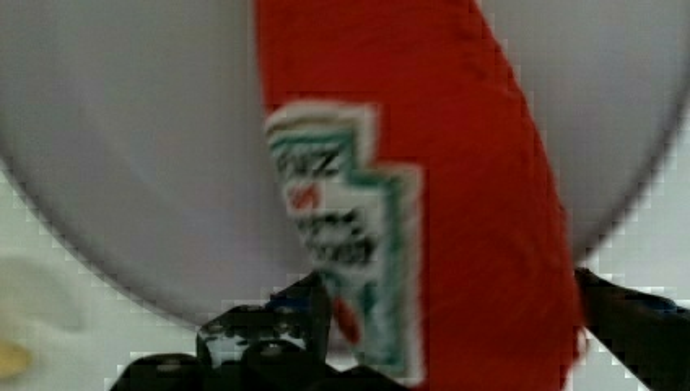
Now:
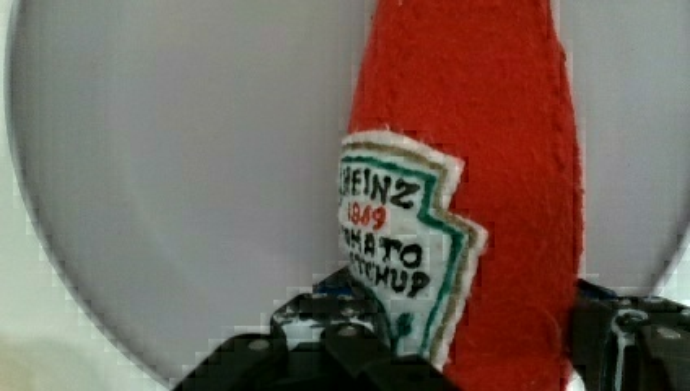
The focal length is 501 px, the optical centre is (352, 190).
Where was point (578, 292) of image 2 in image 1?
on the gripper
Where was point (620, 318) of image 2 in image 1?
on the gripper
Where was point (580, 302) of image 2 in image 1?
on the gripper
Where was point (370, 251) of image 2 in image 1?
moved
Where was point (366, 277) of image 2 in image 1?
moved
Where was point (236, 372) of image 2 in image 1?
on the gripper
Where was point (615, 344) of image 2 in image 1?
on the gripper
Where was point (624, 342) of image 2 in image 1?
on the gripper
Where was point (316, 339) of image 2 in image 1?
on the gripper
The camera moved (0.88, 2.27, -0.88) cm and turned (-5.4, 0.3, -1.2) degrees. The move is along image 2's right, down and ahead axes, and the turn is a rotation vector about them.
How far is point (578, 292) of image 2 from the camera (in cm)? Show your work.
Match in image 1: it moves with the camera, so can't triangulate
Estimated depth ≈ 14.5 cm
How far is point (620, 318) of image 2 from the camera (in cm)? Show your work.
Match in image 1: it moves with the camera, so can't triangulate
Estimated depth ≈ 12.4 cm
